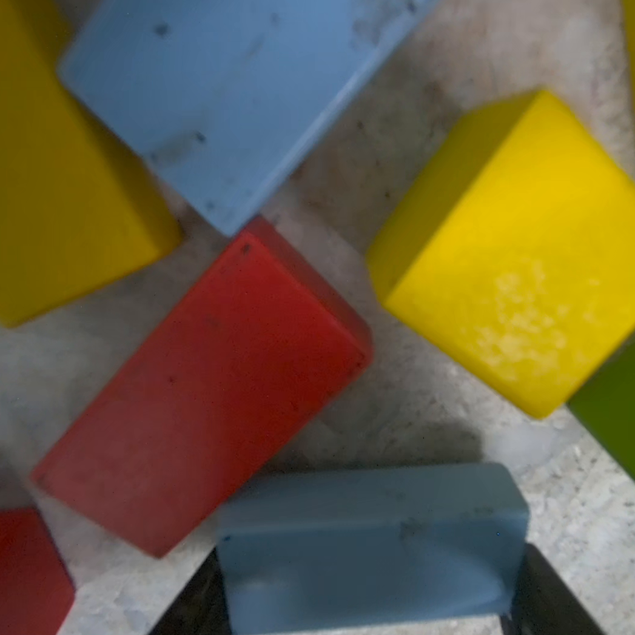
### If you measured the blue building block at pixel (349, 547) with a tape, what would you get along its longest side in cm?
6.0 centimeters

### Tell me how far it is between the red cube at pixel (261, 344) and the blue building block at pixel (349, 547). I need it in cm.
4.1 centimeters

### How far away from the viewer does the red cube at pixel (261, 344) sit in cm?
6.9 centimeters

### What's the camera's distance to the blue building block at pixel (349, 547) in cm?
7.9 centimeters

